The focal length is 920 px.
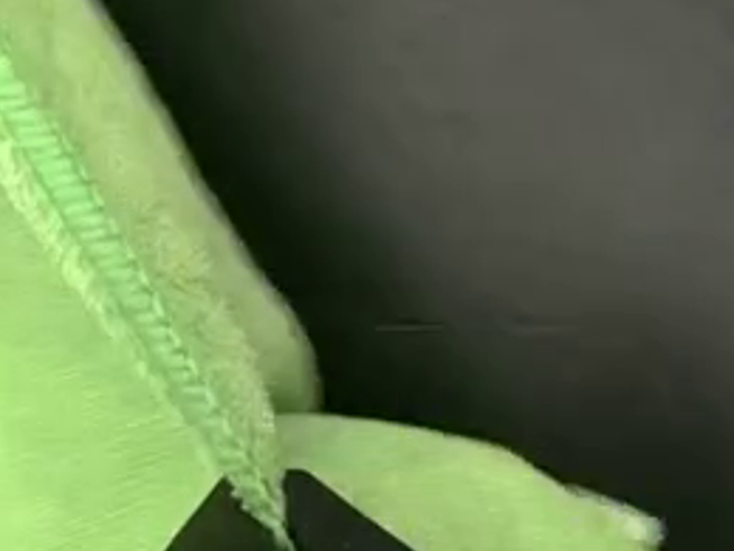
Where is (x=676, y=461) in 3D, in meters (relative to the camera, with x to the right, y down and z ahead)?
(0.049, 0.031, 0.159)

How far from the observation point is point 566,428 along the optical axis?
16.4cm

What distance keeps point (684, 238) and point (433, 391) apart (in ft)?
0.15

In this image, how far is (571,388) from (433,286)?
29 mm

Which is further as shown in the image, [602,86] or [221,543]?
[602,86]

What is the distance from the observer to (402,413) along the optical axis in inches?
6.71

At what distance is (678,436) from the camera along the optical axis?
16.0cm

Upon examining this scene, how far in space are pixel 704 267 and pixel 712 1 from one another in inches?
1.68

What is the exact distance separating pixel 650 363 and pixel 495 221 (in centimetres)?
3.5

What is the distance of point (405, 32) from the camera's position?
0.581ft

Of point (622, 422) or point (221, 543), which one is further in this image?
point (622, 422)

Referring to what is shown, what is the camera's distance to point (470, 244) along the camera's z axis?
17.1cm

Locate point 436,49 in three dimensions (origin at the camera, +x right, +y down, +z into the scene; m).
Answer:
(0.011, -0.040, 0.176)

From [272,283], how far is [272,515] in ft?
0.30

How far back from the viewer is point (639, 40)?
0.548 ft

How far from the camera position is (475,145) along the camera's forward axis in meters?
0.17

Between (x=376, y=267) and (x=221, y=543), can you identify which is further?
(x=376, y=267)

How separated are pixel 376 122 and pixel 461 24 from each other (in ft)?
0.07

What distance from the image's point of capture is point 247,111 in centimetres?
18.4

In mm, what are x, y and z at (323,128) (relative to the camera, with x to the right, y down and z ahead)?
(-9, -28, 180)

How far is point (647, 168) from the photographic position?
0.541ft
